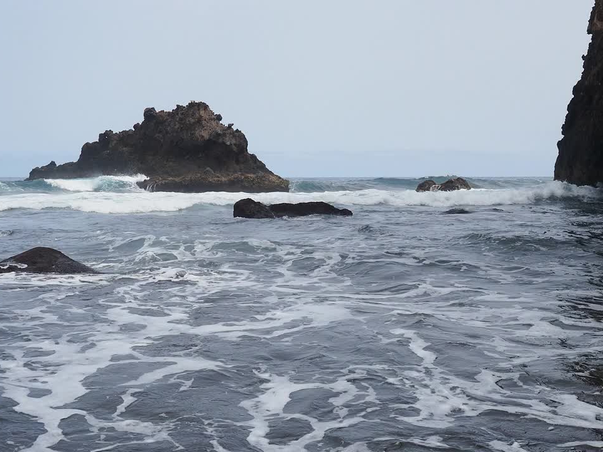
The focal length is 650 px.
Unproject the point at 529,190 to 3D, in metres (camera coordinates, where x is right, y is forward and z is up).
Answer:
(9.85, 28.57, 1.54)

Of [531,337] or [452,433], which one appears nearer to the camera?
[452,433]

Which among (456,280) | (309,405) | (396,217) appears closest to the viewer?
(309,405)

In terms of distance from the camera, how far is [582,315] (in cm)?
600

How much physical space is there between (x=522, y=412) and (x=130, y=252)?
838 centimetres

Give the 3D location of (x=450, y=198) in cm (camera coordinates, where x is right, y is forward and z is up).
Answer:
(623, 2748, 115)

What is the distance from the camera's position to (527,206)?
23585 mm

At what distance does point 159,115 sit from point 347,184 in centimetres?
1654

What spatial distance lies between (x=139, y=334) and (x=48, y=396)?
5.18 feet

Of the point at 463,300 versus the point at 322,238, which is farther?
the point at 322,238

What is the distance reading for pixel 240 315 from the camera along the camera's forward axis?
6.12 metres

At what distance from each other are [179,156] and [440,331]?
41247 millimetres

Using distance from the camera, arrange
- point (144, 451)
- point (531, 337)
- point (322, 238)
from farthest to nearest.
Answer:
point (322, 238) > point (531, 337) > point (144, 451)

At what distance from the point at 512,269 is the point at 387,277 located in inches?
74.5

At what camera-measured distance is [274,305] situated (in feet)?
21.7

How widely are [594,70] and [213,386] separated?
87.3 feet

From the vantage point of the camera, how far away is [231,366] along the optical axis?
443 cm

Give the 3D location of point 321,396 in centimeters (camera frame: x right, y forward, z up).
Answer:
(12, 384, -101)

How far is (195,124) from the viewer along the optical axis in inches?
1758

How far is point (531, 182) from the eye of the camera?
6299cm

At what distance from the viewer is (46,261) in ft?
28.3

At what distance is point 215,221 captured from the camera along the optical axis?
17.6 metres

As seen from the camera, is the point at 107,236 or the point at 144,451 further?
the point at 107,236
